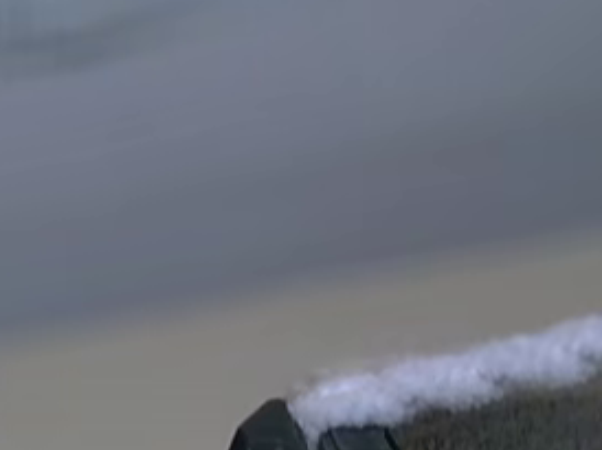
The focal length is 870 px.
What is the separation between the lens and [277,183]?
1046 millimetres

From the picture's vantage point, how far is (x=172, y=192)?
1.05 meters

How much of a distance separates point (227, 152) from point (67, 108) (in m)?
0.20

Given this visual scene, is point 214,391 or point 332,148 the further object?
point 332,148

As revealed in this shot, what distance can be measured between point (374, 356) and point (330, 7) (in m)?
0.44

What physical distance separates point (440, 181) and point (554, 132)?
137 mm

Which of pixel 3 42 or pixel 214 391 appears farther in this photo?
pixel 3 42

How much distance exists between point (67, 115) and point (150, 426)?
487mm

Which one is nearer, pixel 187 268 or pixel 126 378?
pixel 126 378

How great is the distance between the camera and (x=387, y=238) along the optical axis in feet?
3.50

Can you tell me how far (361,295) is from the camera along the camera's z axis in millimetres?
860

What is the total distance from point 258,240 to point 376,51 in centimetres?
25.6

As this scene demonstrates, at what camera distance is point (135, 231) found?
1060 millimetres

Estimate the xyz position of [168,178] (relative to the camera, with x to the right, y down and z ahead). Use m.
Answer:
(-0.160, -0.053, 1.044)

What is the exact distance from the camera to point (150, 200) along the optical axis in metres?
1.05

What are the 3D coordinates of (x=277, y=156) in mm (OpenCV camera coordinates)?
(-29, -77, 1037)

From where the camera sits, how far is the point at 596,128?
104.1 cm

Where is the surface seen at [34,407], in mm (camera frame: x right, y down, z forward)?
(-235, 160, 732)

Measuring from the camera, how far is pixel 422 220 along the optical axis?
106.2 cm

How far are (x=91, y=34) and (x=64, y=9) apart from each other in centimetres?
3.9

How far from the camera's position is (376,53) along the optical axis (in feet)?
3.32
